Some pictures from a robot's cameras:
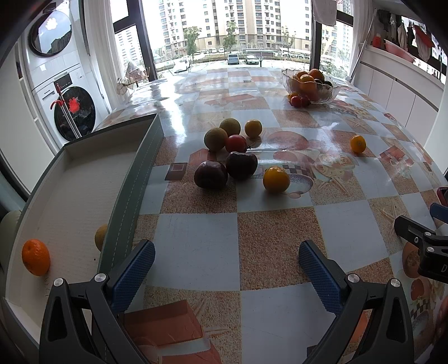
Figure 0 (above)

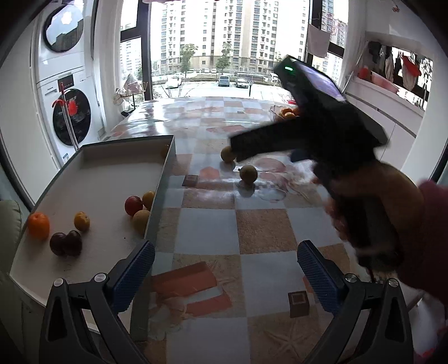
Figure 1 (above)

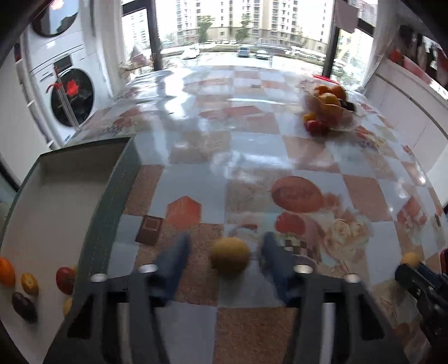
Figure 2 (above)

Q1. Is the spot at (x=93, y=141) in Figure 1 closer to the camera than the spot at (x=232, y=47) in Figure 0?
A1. Yes

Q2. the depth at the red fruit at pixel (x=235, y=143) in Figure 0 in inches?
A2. Around 6.7 inches

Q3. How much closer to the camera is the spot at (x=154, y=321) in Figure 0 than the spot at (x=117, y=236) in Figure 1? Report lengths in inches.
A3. 3.2 inches

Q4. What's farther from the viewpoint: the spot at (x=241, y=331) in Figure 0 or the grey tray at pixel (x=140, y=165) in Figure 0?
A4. The grey tray at pixel (x=140, y=165) in Figure 0

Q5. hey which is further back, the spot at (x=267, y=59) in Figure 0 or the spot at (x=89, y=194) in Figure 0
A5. The spot at (x=267, y=59) in Figure 0

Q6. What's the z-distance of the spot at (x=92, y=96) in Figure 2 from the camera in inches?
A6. Around 39.0 inches

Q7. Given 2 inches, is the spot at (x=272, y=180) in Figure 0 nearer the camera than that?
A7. No

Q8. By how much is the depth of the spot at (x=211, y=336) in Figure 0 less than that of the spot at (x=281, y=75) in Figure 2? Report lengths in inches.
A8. 12.5 inches

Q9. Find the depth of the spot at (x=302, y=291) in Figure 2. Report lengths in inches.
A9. Around 2.4 inches

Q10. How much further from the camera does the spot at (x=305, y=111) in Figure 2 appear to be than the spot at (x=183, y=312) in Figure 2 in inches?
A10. Around 6.1 inches

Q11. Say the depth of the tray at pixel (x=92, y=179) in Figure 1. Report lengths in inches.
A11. Around 9.0 inches

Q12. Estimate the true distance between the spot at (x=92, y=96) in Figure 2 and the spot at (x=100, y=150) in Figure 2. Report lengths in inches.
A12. Around 59.5 inches

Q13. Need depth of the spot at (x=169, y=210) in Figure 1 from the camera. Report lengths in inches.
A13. Around 7.9 inches

